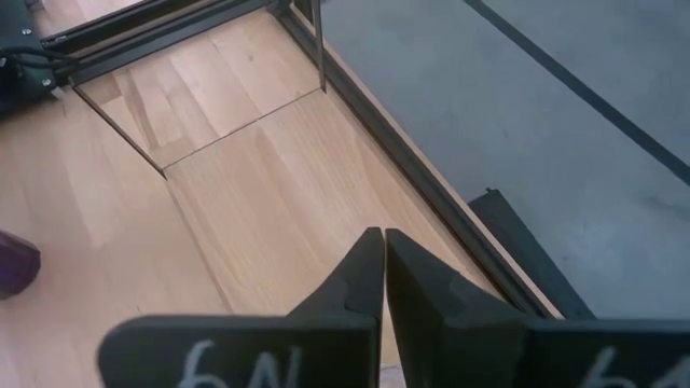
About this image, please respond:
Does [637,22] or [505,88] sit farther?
[637,22]

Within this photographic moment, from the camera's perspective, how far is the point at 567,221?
128.9cm

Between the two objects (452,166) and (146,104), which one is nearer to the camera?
(146,104)

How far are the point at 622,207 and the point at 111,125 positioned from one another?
5.310 ft

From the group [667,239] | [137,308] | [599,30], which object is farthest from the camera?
[599,30]

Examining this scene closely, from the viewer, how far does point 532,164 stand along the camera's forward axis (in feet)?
4.56

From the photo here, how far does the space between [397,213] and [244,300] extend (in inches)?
6.53

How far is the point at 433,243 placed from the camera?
33.7 cm

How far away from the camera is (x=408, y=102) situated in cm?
151.5

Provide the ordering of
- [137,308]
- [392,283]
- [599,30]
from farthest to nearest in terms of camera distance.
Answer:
1. [599,30]
2. [137,308]
3. [392,283]

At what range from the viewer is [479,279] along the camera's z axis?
1.167ft

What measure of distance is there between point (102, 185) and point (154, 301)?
6.34 inches

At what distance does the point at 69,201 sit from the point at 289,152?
0.27 m

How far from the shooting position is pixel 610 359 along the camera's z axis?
0.113 feet

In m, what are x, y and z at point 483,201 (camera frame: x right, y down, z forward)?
(0.320, 0.017, 0.798)

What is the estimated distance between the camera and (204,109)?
457 mm

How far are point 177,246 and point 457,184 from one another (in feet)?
3.78

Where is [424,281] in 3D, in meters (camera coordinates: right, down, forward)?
(0.016, 0.018, 0.071)

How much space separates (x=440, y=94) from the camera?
1.54 m

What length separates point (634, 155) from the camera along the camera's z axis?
4.625ft

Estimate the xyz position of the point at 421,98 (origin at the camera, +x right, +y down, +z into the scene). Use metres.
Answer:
(0.338, -0.415, 1.527)

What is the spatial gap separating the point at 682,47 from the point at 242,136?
2241 mm

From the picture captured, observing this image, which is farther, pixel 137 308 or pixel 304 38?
pixel 304 38
